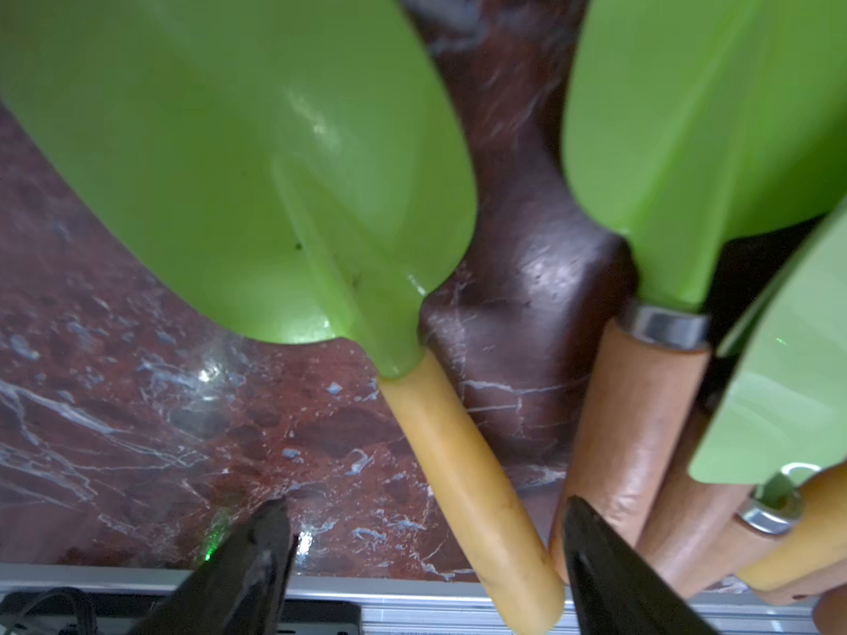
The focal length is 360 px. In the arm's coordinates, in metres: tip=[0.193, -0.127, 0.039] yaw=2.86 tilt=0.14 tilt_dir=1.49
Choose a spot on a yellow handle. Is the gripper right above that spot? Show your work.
Yellow handle: pixel (467, 478)
Spot straight below the gripper: (423, 481)
Offset right in the picture ≈ 0.012 m
Offset up in the picture ≈ 0.002 m
Picture right, in the arm's axes = (cos(yaw), sin(yaw)) = (cos(2.86), sin(2.86)) = (-0.961, 0.278)
Picture up, in the arm's axes = (-sin(yaw), cos(yaw)) = (-0.278, -0.961)
Move = offset right × picture right + offset up × picture up = 0.012 × (-0.961, 0.278) + 0.002 × (-0.278, -0.961) = (-0.012, 0.001) m
New position = tip + move = (0.193, -0.127) + (-0.012, 0.001) = (0.181, -0.126) m
Length of the move = √((-0.012)² + 0.001²) = 0.012 m
Lined up (within 0.02 m)? 0.012 < 0.02, so yes
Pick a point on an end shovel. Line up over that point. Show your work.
End shovel: pixel (258, 165)
Spot straight below the gripper: (423, 481)
Offset right in the picture ≈ -0.034 m
Offset up in the picture ≈ 0.078 m
Picture right, in the arm's axes = (cos(yaw), sin(yaw)) = (cos(2.86), sin(2.86)) = (-0.961, 0.278)
Picture up, in the arm's axes = (-sin(yaw), cos(yaw)) = (-0.278, -0.961)
Move = offset right × picture right + offset up × picture up = -0.034 × (-0.961, 0.278) + 0.078 × (-0.278, -0.961) = (0.011, -0.084) m
New position = tip + move = (0.193, -0.127) + (0.011, -0.084) = (0.204, -0.211) m
Length of the move = √(0.011² + (-0.084)²) = 0.085 m
Lined up before moving (within 0.02 m)? 0.085 ≥ 0.02, so no
